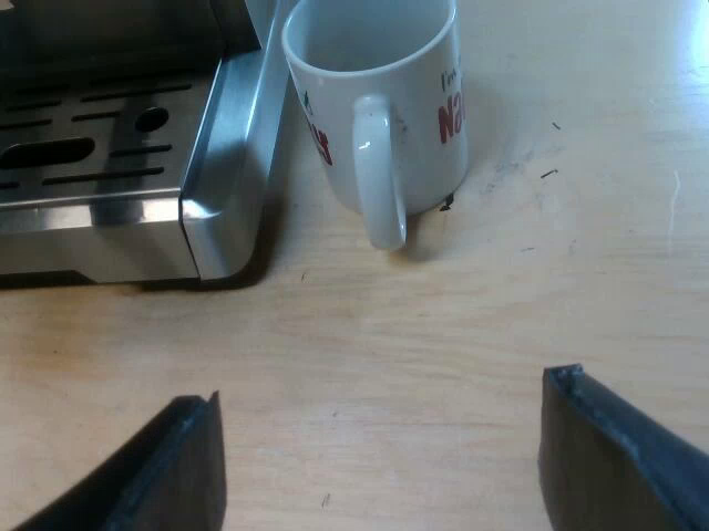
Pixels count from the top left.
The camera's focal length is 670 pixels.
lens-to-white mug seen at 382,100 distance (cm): 29.5
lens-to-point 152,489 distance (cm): 8.1
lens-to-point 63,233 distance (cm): 33.3
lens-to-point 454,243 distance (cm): 34.6
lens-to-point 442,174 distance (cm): 35.0
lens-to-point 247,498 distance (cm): 28.8
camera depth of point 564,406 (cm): 10.4
